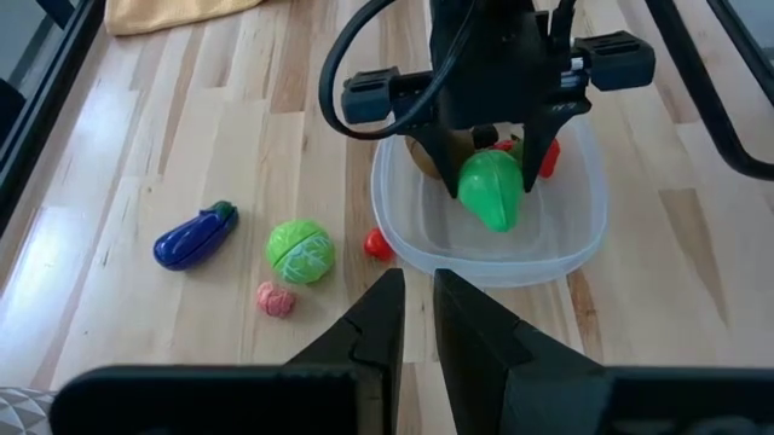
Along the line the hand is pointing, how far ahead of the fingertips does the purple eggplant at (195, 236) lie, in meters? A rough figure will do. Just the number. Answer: 0.19
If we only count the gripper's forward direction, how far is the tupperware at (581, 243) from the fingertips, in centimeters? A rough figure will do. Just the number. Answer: 19
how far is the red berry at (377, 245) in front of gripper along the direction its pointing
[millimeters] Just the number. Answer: 192
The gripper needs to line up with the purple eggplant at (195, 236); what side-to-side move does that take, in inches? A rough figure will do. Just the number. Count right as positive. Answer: -7
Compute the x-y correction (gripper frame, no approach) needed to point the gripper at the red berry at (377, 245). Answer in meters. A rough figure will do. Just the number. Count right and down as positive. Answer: [-0.02, +0.07]
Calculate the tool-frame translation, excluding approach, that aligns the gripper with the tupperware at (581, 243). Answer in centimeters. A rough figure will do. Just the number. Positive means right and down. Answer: [+14, +7]
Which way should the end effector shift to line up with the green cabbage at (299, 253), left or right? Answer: left
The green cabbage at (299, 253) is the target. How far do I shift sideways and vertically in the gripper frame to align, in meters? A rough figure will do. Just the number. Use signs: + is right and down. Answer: [-0.08, +0.07]
